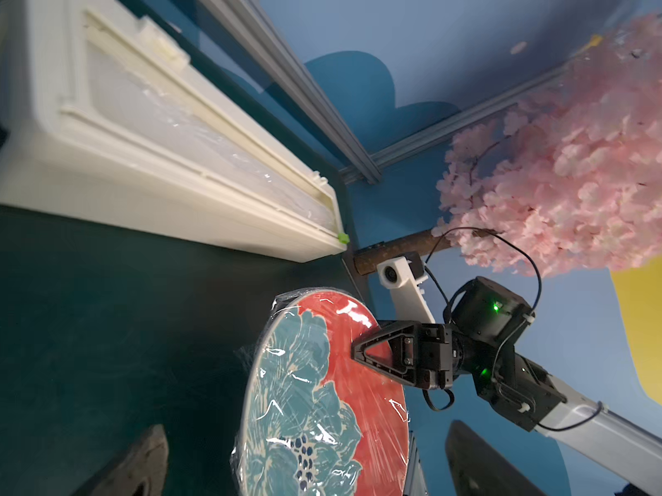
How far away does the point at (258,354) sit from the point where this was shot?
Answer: 17.8cm.
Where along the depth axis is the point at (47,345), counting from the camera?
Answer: 13.2cm.
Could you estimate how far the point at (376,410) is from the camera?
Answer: 30.4cm.
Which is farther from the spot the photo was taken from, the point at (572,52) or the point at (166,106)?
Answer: The point at (572,52).
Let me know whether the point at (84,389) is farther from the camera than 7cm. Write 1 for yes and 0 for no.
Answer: 1
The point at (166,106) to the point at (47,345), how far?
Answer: 14.0cm.
